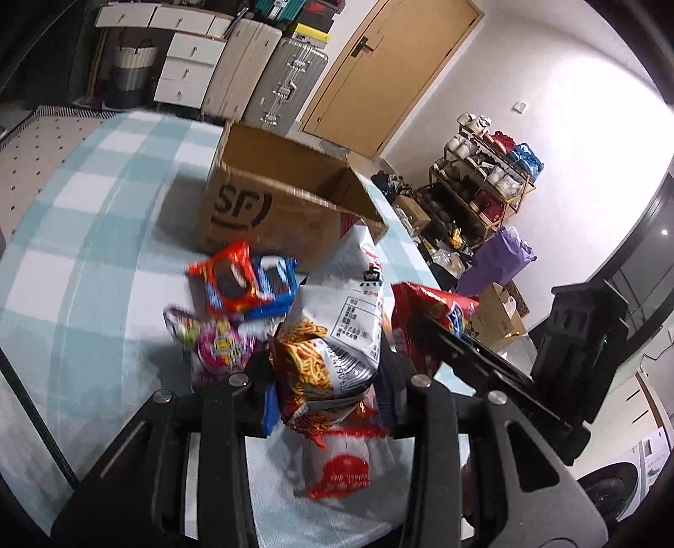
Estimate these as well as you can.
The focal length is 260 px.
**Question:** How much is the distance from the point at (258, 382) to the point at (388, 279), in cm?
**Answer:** roughly 35.3 cm

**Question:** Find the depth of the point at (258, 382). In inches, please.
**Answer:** roughly 3.0 in

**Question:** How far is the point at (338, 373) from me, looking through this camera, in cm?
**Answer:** roughly 8.1 cm

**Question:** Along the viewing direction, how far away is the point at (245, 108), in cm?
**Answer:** roughly 140.0 cm

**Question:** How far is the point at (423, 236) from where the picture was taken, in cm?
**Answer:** roughly 176.2 cm

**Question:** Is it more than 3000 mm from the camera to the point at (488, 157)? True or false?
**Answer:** false

